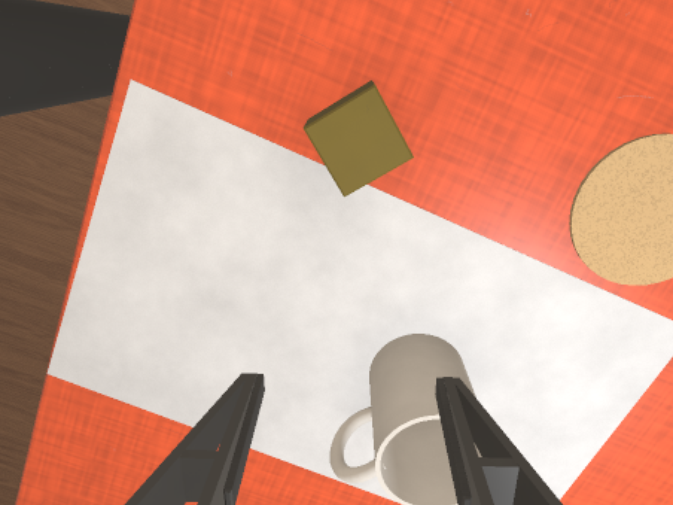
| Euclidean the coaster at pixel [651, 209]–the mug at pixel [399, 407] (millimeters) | 213 |
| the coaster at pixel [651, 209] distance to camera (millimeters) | 366 |
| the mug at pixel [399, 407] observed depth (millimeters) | 331 |
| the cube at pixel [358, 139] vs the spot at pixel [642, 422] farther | spot at pixel [642, 422] |
